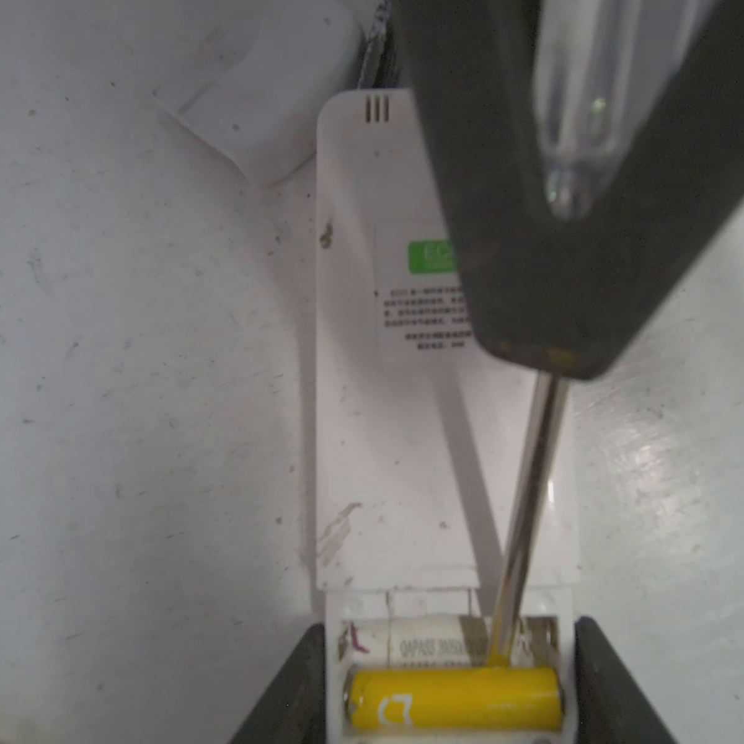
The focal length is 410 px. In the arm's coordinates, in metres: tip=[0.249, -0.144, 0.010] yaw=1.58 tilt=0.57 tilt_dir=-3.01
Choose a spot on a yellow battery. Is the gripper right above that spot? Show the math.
Yellow battery: pixel (394, 699)
Where the gripper would land: (431, 644)
Gap right in the picture ≈ -0.006 m
Gap up in the picture ≈ -0.002 m
Picture right, in the arm's axes = (cos(yaw), sin(yaw)) = (cos(1.58), sin(1.58)) = (-0.009, 1.000)
Picture up, in the arm's axes = (-sin(yaw), cos(yaw)) = (-1.000, -0.009)
Move = gap right × picture right + gap up × picture up = -0.006 × (-0.009, 1.000) + (-0.002) × (-1.000, -0.009) = (0.002, -0.006) m
Target = tip + move = (0.249, -0.144) + (0.002, -0.006) = (0.251, -0.150) m
Distance to move = √(0.002² + (-0.006)²) = 0.006 m
Lined up (within 0.02 m)? 0.006 < 0.02, so yes
